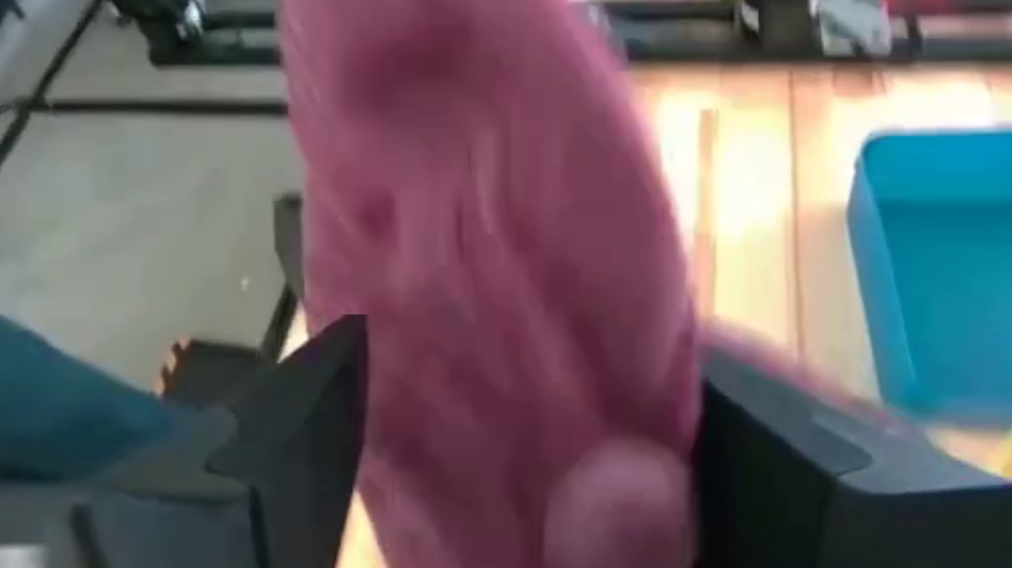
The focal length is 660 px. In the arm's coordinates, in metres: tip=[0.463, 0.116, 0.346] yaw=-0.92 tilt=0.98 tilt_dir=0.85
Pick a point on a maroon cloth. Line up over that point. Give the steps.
Maroon cloth: at (501, 285)
Going straight down, the gripper lands at: (513, 355)
Gap right in the picture ≈ 0.004 m
Gap up in the picture ≈ -0.002 m
Picture right, in the arm's axes = (cos(yaw), sin(yaw)) = (cos(-0.92), sin(-0.92)) = (0.606, -0.796)
Picture up, in the arm's axes = (-sin(yaw), cos(yaw)) = (0.796, 0.606)
Move = gap right · picture right + gap up · picture up = 0.004 · (0.606, -0.796) + (-0.002) · (0.796, 0.606) = (0.001, -0.004) m
Target = tip + move = (0.463, 0.116) + (0.001, -0.004) = (0.464, 0.112) m
Length of the move = √(0.001² + (-0.004)²) = 0.004 m
Lined up already (within 0.02 m)? 0.004 < 0.02, so yes
